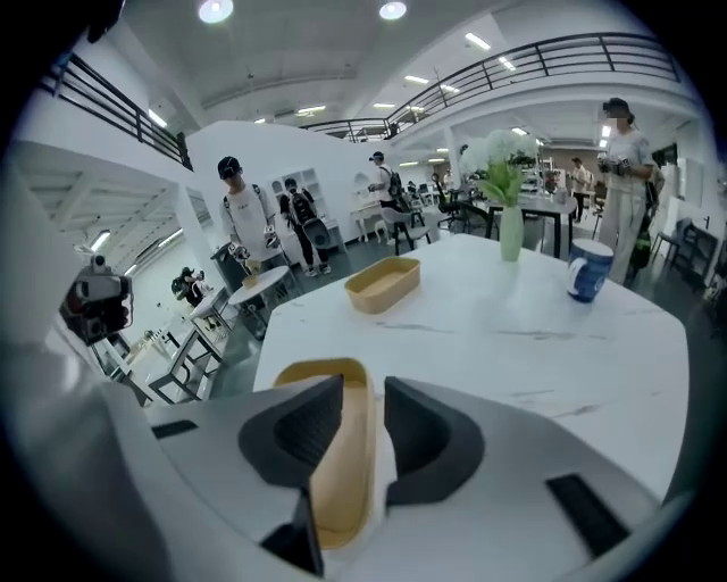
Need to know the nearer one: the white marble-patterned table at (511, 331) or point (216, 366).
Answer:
The white marble-patterned table at (511, 331).
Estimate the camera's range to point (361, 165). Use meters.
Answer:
Around 3.55 m.
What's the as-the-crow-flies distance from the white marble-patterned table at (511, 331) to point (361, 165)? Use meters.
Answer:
Around 4.56 m.
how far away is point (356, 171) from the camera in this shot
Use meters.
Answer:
Around 3.50 m.
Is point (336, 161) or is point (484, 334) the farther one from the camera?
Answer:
Point (336, 161).
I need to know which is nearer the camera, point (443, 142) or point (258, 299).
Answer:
Point (258, 299).
